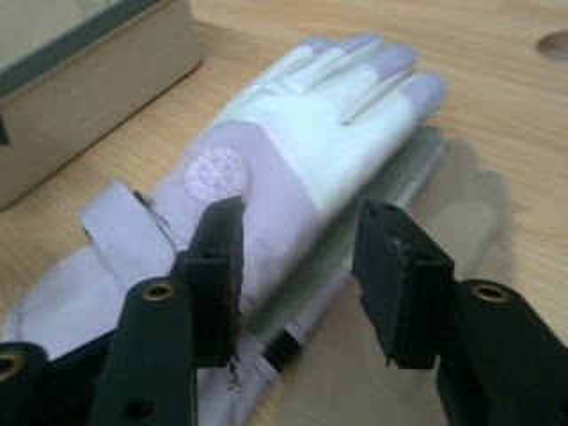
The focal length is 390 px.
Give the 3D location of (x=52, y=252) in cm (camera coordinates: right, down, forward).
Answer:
(-15.9, 2.8, 25.5)

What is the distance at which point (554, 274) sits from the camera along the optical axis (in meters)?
0.198

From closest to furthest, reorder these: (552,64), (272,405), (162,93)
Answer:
(272,405), (552,64), (162,93)

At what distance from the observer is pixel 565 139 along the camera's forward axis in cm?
24.9

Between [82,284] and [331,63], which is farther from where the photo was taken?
[331,63]

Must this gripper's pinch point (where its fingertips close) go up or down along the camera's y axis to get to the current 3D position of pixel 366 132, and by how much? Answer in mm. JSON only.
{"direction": "up", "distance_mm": 43}

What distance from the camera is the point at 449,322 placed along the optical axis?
2.80 inches

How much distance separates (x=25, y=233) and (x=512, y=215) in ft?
1.047

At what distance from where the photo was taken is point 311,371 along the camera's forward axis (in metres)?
0.185

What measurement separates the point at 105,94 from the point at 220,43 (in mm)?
142

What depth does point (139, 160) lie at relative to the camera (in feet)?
0.980

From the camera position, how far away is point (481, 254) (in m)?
0.209

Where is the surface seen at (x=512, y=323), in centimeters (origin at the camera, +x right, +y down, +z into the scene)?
(3.8, 1.8, 6.6)

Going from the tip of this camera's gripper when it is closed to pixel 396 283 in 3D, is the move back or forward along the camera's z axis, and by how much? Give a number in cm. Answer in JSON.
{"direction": "back", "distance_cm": 3.3}

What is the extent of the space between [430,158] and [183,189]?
14.4 cm

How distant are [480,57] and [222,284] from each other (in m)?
0.320

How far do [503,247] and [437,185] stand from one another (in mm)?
46

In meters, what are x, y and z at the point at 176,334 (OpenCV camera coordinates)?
(-0.017, 0.019, 0.060)

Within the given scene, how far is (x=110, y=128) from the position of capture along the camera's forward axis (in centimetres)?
32.3

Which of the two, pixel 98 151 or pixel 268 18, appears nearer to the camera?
pixel 98 151

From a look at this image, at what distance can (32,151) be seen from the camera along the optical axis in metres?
0.280

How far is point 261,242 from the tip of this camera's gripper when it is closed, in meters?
0.039

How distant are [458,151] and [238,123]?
149 mm

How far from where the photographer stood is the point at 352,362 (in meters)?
0.185

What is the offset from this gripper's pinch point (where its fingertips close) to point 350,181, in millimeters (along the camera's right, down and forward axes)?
(25, -21, 50)

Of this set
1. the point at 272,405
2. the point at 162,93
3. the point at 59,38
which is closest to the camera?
the point at 272,405

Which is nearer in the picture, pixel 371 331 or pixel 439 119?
pixel 371 331
